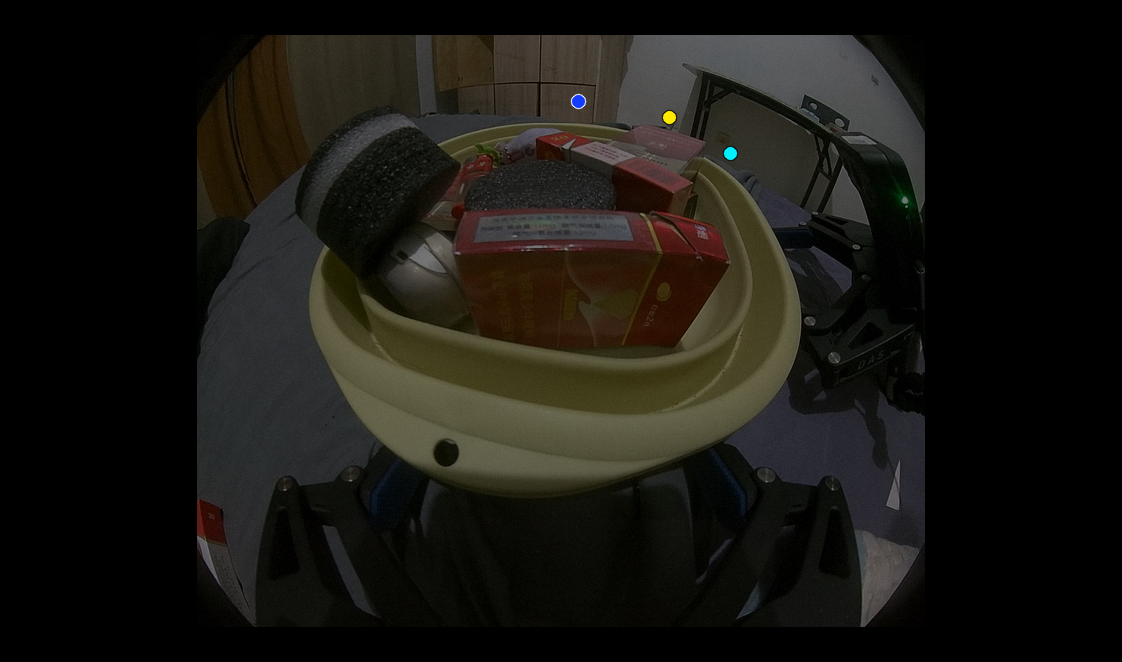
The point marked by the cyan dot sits 4.4 feet from the camera.
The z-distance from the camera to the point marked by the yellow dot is 4.5 feet.
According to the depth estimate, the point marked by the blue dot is 4.1 feet from the camera.
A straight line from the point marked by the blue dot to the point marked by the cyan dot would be 3.6 feet long.
